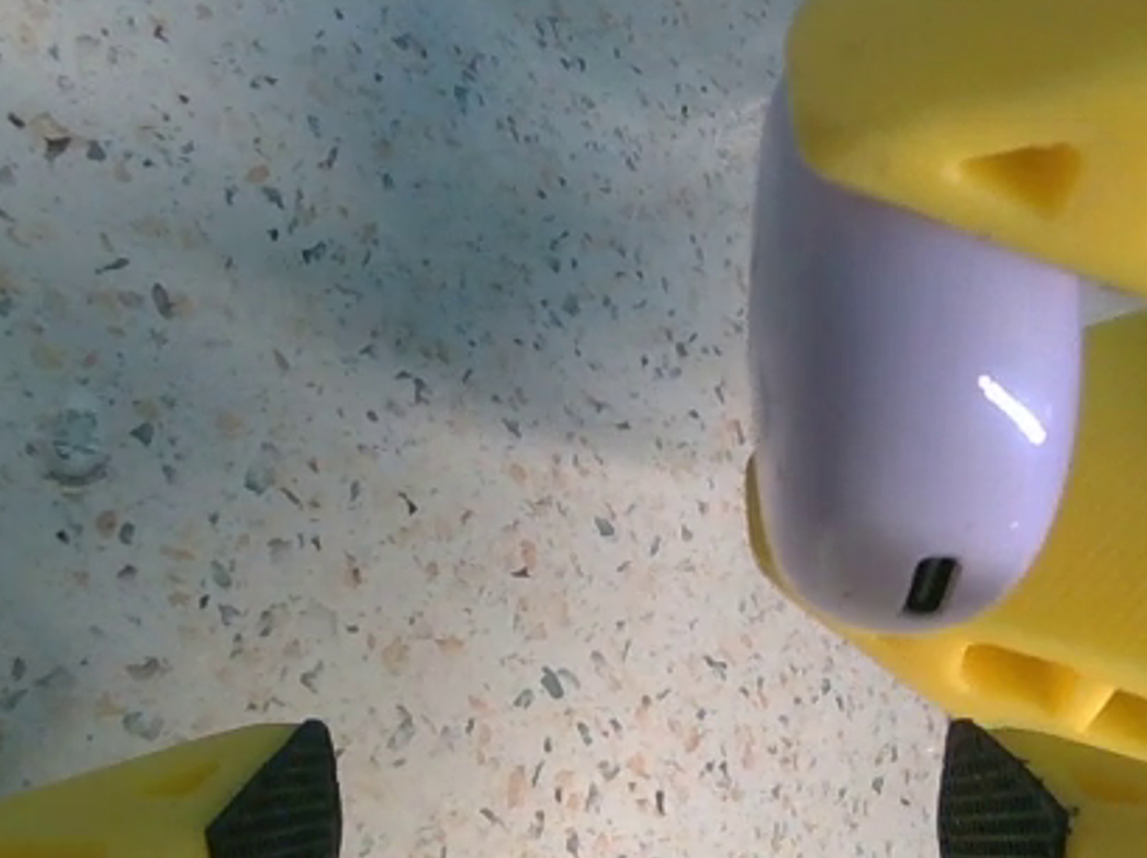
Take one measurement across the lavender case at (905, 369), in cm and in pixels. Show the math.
True size ≈ 2.2 cm
Edge pixels: (749, 342), (1078, 400)
Apparent size = sqrt((1078 - 749)^2 + (400 - 342)^2) = 334 px
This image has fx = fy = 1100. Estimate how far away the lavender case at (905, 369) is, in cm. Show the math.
Distance = focal length * true size / apparent size = 1100 * 2.2 / 334 = 7.2 cm
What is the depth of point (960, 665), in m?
0.107
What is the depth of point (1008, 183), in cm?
6.3
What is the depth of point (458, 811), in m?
0.136
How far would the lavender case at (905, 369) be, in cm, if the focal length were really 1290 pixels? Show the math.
Distance = focal length * true size / apparent size = 1290 * 2.2 / 334 = 8.5 cm
